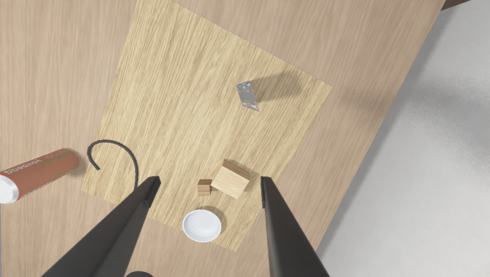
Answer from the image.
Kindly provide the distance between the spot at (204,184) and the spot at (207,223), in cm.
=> 12 centimeters
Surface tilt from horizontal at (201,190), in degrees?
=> 0 degrees
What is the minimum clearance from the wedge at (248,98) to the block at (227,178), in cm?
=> 12 centimeters
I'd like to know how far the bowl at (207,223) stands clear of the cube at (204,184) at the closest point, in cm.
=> 4 centimeters
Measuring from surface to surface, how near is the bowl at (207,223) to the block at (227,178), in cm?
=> 7 centimeters
